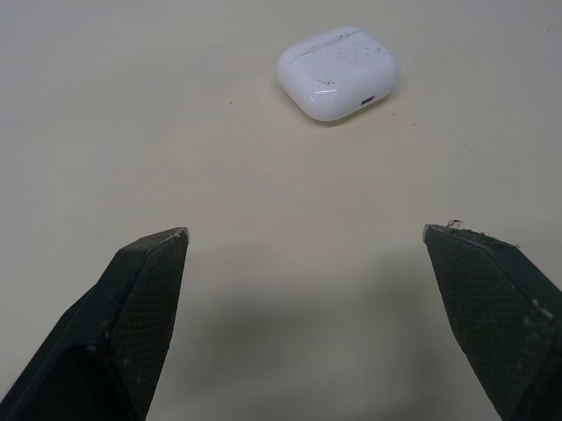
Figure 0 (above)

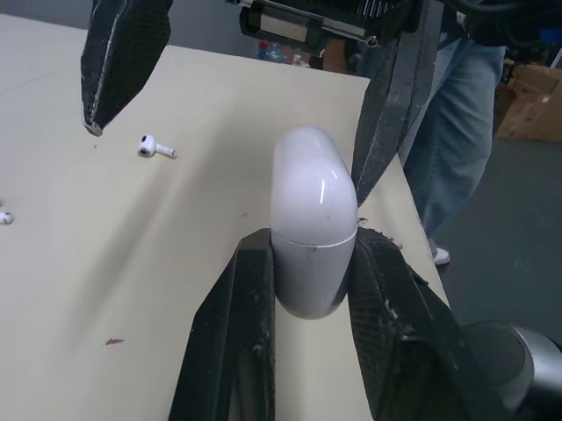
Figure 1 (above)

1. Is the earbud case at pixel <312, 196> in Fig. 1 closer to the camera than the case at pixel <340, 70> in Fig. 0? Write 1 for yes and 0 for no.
1
